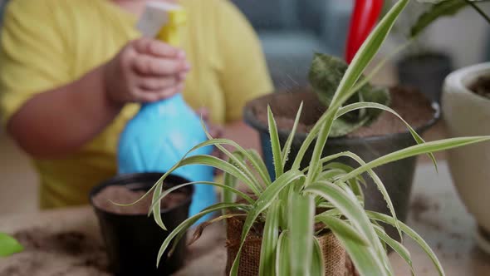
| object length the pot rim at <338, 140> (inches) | 8.5 |
